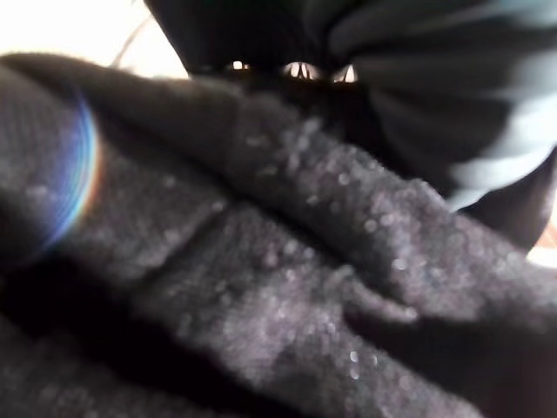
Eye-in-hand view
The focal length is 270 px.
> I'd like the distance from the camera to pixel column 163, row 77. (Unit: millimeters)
64 millimeters or so.
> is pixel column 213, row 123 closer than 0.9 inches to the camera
No
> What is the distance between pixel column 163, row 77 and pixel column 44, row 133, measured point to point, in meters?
They're about 0.036 meters apart.
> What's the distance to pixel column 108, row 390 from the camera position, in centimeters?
Maybe 5.1 centimeters.
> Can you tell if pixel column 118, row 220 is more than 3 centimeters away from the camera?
Yes
